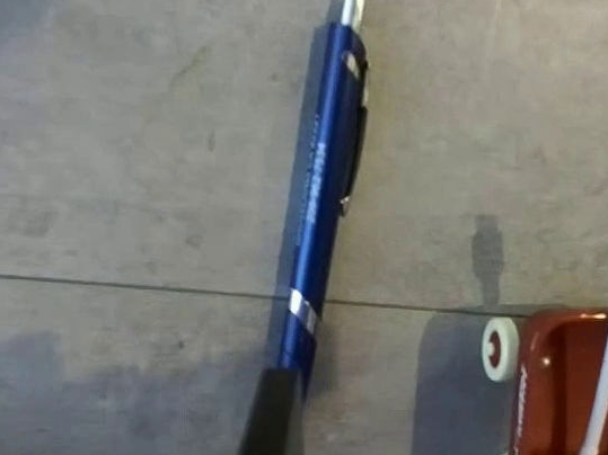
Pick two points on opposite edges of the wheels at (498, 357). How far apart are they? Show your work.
Real size ≈ 2.1 cm
Edges: (497, 382), (501, 317)
Size in pixels = √((501 − 497)² + (382 − 317)²) = 65 px
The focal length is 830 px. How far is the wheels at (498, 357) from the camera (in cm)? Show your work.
Distance = focal length × real size / size in pixels = 830 × 2.1 / 65 = 26.8 cm
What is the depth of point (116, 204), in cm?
23.7
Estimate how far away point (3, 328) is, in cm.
24.1
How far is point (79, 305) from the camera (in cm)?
24.4
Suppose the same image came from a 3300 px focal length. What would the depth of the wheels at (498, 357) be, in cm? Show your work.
Distance = focal length × real size / size in pixels = 3300 × 2.1 / 65 = 106.6 cm
